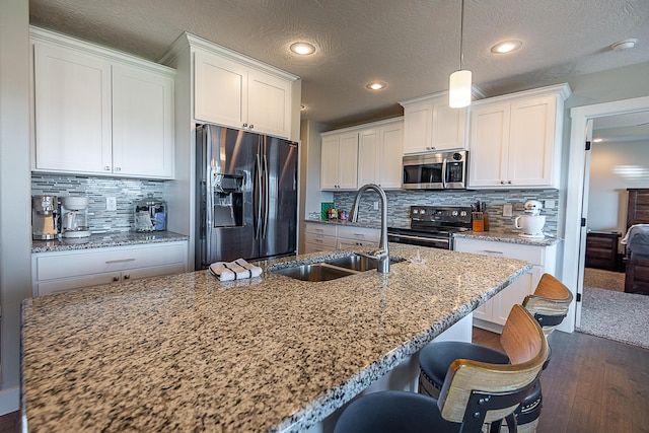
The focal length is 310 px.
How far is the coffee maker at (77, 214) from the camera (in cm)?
231.6
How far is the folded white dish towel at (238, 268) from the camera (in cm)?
127.6
